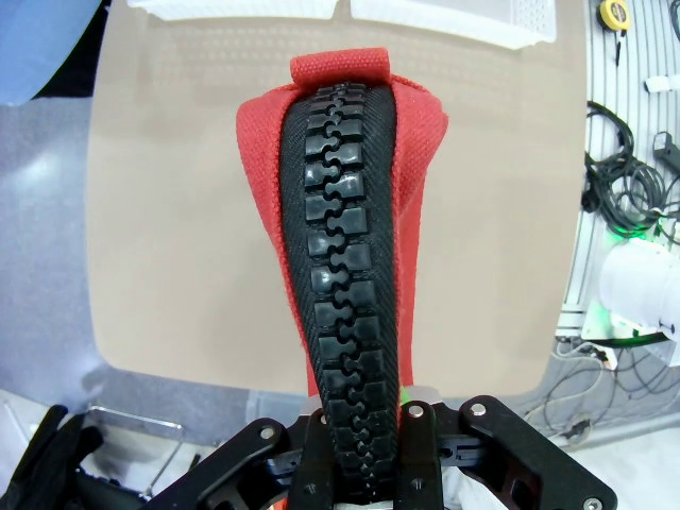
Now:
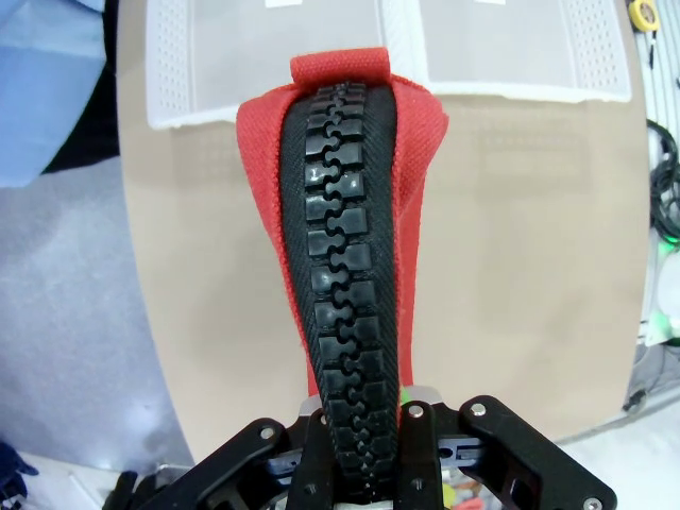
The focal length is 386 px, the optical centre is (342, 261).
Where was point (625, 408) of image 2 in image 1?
[566, 436]
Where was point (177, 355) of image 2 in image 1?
[102, 218]
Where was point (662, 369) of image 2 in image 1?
[610, 403]
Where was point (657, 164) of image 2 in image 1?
[610, 154]
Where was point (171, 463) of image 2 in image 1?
[103, 406]
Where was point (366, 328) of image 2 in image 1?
on the gripper
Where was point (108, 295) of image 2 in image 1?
[75, 224]
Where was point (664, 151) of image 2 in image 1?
[620, 143]
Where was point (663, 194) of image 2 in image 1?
[614, 184]
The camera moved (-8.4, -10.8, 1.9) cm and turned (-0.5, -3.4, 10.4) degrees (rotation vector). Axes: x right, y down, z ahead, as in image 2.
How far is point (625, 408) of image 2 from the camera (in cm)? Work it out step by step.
In image 1: (566, 436)
Lens distortion: too large to triangulate
Depth ≈ 144.7 cm
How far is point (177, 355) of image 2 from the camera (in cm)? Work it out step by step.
In image 1: (102, 218)
Lens distortion: too large to triangulate
Depth ≈ 38.9 cm
